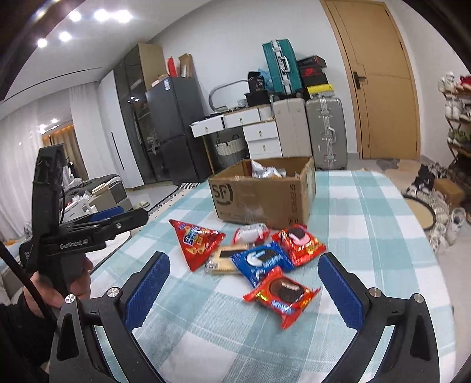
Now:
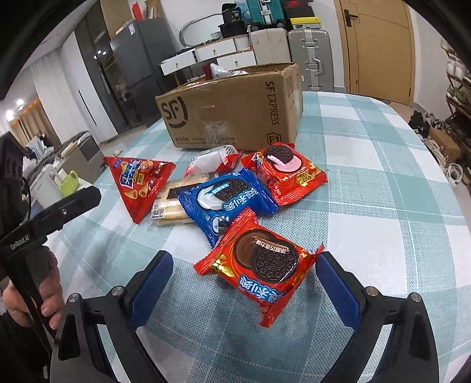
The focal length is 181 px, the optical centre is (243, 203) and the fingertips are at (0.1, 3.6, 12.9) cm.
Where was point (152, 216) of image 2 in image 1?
[208, 267]
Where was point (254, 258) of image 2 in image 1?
[280, 291]
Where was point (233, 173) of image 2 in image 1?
[267, 244]
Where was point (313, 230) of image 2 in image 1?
[314, 279]
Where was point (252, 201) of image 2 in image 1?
[279, 262]
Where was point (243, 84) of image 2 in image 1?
[274, 184]
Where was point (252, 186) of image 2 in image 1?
[278, 253]
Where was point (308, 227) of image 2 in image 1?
[312, 277]
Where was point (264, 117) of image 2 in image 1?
[287, 206]
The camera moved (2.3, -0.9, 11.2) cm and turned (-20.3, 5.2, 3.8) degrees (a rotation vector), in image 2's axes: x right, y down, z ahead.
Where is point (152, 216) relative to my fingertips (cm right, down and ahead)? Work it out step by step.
In image 1: (208, 267)
Lens distortion: too large to triangulate
Estimated depth: about 19.1 cm
Right of the camera: about -10.6 cm
Down from the camera: about 1.4 cm
Offset = (right, down, depth) - fingertips = (-10.6, 1.4, 19.1) - (0.1, 3.6, 12.9) = (-10.7, -2.2, 6.2) cm
Would the fingertips close on that exact spot? no
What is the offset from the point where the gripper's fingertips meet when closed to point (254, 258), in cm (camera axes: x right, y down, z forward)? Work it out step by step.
In image 1: (280, 291)
Lens distortion: too large to triangulate
Estimated depth: about 11.5 cm
Right of the camera = (x - centre x) * depth / focal length = (254 - 243) * 11.5 / 181 = 0.7 cm
Down from the camera = (y - centre y) * depth / focal length = (258 - 203) * 11.5 / 181 = 3.5 cm
Offset = (right, down, depth) - fingertips = (0.7, 3.5, 11.5) - (0.1, 3.6, 12.9) = (0.6, -0.1, -1.4) cm
Would the fingertips close on that exact spot? yes
